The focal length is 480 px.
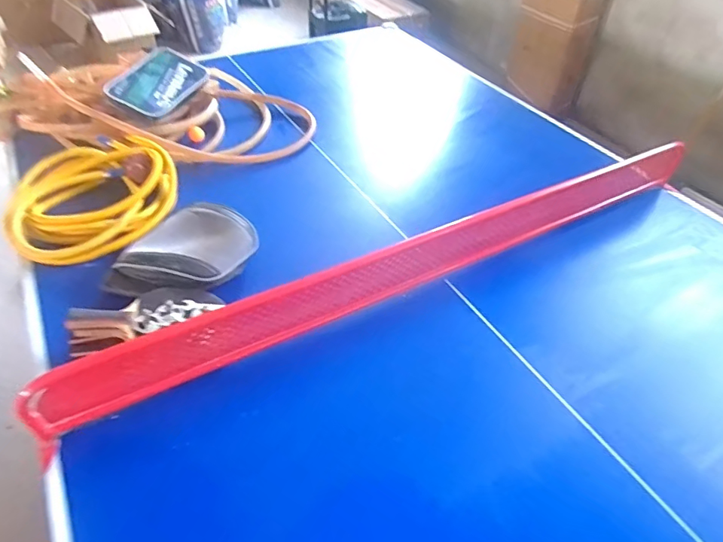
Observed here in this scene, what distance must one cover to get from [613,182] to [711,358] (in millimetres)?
466

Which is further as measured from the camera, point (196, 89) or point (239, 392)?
point (196, 89)

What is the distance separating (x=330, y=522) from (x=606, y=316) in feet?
2.249

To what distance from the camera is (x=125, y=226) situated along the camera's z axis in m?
1.061

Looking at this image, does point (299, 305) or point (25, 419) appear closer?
point (25, 419)

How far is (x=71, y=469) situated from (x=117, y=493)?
0.269ft

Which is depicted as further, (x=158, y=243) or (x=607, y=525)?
(x=158, y=243)

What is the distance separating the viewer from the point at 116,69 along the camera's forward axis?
150.3cm

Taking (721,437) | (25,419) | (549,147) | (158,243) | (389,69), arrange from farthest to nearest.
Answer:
1. (389,69)
2. (549,147)
3. (158,243)
4. (721,437)
5. (25,419)

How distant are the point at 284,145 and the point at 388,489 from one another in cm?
98.1

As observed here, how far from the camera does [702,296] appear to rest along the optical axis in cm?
104.8

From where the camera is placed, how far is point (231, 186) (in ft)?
4.457

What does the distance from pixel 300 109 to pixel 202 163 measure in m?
0.363

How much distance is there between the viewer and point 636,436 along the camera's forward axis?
0.824 m

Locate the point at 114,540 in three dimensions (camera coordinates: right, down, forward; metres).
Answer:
(-0.385, 0.419, 0.754)

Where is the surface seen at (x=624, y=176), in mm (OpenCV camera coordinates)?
(646, -232, 1184)

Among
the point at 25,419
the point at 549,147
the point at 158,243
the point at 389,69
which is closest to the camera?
the point at 25,419

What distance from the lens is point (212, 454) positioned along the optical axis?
2.742 feet

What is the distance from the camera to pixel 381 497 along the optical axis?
846 millimetres

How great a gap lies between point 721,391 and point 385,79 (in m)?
1.879

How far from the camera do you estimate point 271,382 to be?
878 millimetres

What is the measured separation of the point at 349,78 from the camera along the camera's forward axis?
234.7cm

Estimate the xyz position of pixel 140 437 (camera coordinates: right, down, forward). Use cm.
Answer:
(-36.1, 27.2, 78.9)
